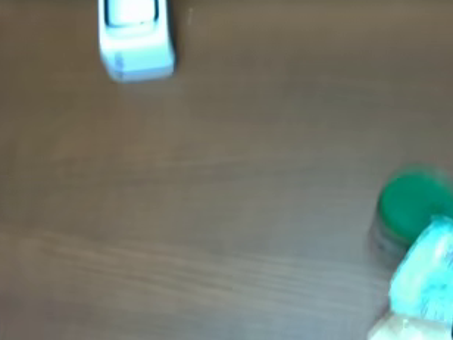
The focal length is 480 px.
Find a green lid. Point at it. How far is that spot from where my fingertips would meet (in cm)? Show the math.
Where the fingertips would meet: pixel (227, 310), depth ≈ 9.5 cm
Green lid: pixel (416, 197), depth ≈ 41.3 cm
Ahead = object depth − fingertip depth = 41.3 − 9.5 = 31.8 cm
Right of the fingertips ≈ 16.4 cm
Down from the fingertips ≈ 2.0 cm
Total distance = √(ahead² + right² + down²) = √(31.8² + 16.4² + 2.0²) = 35.8 cm
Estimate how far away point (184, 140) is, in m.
0.585
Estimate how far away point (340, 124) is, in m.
0.560
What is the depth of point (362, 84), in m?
0.582
